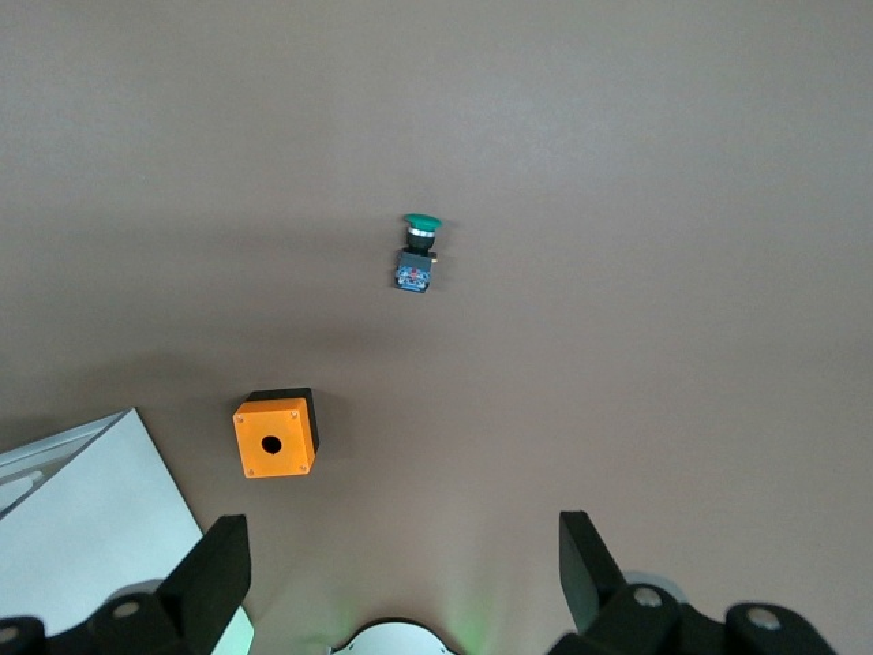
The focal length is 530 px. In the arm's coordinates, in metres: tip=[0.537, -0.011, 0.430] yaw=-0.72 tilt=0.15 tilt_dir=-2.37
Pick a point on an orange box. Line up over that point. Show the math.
Orange box: pixel (274, 423)
Where the gripper would land: (430, 281)
Offset right in the picture ~ -0.167 m
Offset up in the picture ~ -0.145 m
Picture right, in the arm's axes = (cos(yaw), sin(yaw)) = (cos(-0.72), sin(-0.72)) = (0.752, -0.659)
Picture up, in the arm's axes = (-sin(yaw), cos(yaw)) = (0.659, 0.752)
Move = offset right * picture right + offset up * picture up = -0.167 * (0.752, -0.659) + (-0.145) * (0.659, 0.752) = (-0.221, 0.001) m
Goal = tip + move = (0.537, -0.011) + (-0.221, 0.001) = (0.316, -0.010) m
Length of the move = sqrt((-0.221)**2 + 0.001**2) = 0.221 m
Already lined up (within 0.02 m)? 0.221 >= 0.02, so no
